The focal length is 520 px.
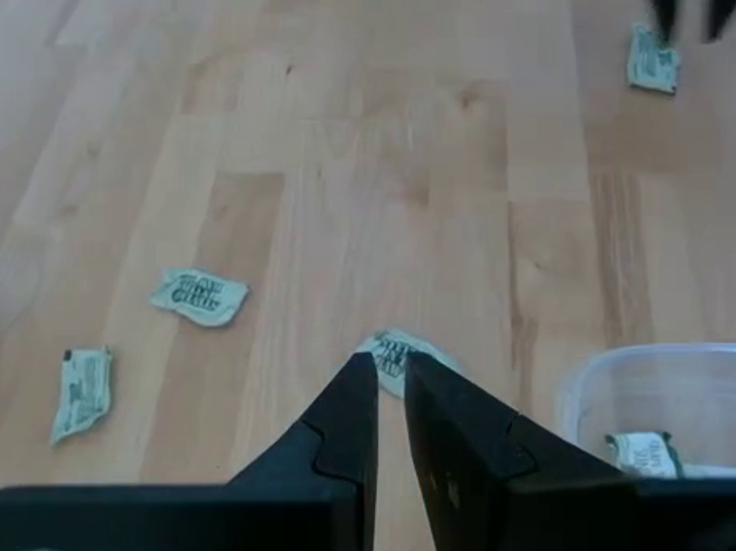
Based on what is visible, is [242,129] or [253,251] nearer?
[253,251]

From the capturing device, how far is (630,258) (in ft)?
0.954

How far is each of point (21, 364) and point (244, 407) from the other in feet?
0.473

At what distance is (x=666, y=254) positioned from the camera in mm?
290

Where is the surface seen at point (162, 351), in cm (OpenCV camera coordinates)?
(-11.9, 4.4, 29.0)

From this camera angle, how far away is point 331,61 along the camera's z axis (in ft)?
1.249

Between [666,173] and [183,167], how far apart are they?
306 mm

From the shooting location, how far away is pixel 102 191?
1.138 feet

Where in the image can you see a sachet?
(401,351)

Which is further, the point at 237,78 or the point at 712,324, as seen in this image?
the point at 237,78

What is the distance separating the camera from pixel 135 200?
34.0cm

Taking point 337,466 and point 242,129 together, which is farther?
point 242,129

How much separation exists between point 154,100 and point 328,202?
0.558ft

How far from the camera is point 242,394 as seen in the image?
275 mm

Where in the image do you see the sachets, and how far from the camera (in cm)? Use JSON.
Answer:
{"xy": [199, 297], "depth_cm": 30.1}

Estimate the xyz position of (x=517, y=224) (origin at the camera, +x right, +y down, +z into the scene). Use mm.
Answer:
(87, -30, 306)

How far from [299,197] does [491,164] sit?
0.123m

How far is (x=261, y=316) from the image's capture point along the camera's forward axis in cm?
29.5

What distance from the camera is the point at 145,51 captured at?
15.97 inches
